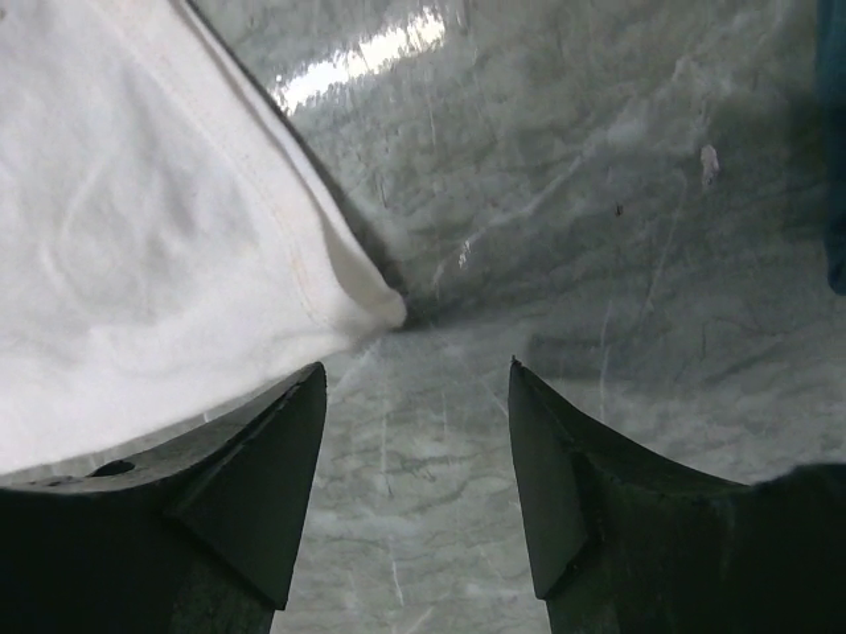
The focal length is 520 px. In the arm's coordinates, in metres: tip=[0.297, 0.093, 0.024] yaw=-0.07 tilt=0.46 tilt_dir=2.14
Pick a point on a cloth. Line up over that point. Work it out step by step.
Cloth: at (183, 264)
Spot straight below the gripper: (430, 352)
Error right in the image: about -0.082 m
Error up in the image: about 0.022 m
Image right, in the arm's axes = (cos(yaw), sin(yaw)) = (cos(-0.07), sin(-0.07)) = (0.998, -0.070)
Image up, in the arm's axes = (-sin(yaw), cos(yaw)) = (0.070, 0.998)
Move = error right * image right + error up * image up = -0.082 * (0.998, -0.070) + 0.022 * (0.070, 0.998) = (-0.080, 0.028) m
Target = tip + move = (0.297, 0.093) + (-0.080, 0.028) = (0.217, 0.121) m
Distance to move = sqrt((-0.080)^2 + 0.028^2) = 0.085 m
Lined up before moving (within 0.02 m)? 0.085 >= 0.02, so no
